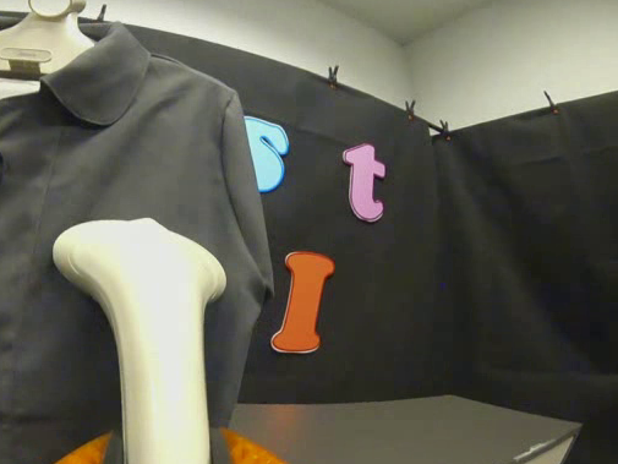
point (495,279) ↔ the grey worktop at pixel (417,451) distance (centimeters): 109.9
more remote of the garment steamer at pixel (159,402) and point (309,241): point (309,241)
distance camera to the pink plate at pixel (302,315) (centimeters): not in the image
